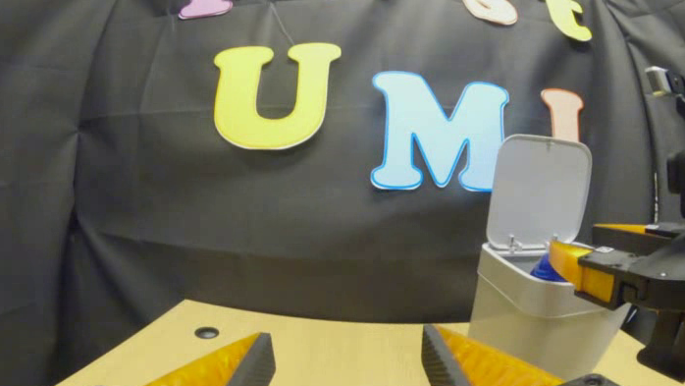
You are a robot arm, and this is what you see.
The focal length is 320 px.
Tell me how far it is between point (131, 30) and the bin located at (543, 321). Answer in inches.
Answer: 53.3
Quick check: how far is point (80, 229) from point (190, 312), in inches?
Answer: 21.0
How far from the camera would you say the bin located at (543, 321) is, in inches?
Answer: 11.3
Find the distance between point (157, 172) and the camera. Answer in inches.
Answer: 30.0
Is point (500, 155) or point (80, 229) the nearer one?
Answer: point (500, 155)
